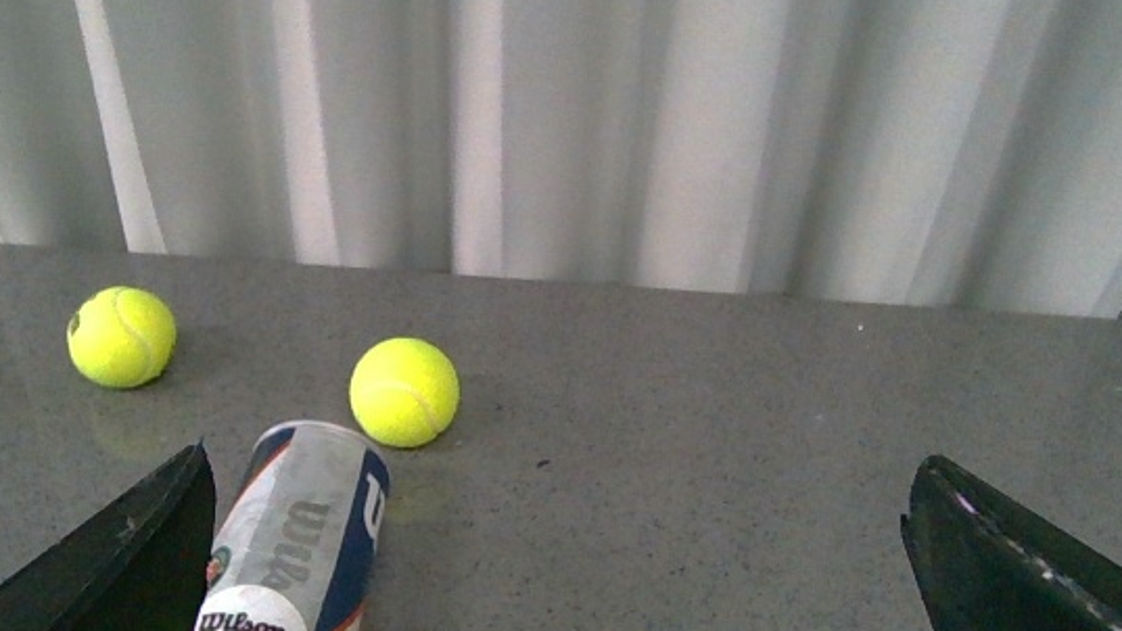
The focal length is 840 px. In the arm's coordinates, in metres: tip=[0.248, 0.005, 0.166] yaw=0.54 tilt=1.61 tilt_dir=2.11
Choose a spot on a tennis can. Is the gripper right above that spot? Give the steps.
Tennis can: pixel (287, 596)
Where the gripper would land: below the picture
Offset right in the picture ≈ -0.091 m
Offset up in the picture ≈ 0.167 m
Picture right, in the arm's axes = (cos(yaw), sin(yaw)) = (cos(0.54), sin(0.54)) = (0.858, 0.514)
Picture up, in the arm's axes = (-sin(yaw), cos(yaw)) = (-0.514, 0.858)
Move = offset right · picture right + offset up · picture up = -0.091 · (0.858, 0.514) + 0.167 · (-0.514, 0.858) = (-0.164, 0.097) m
New position = tip + move = (0.248, 0.005) + (-0.164, 0.097) = (0.084, 0.102) m
Length of the move = √((-0.164)² + 0.097²) = 0.191 m
Lined up (within 0.02 m)? 0.191 ≥ 0.02, so no
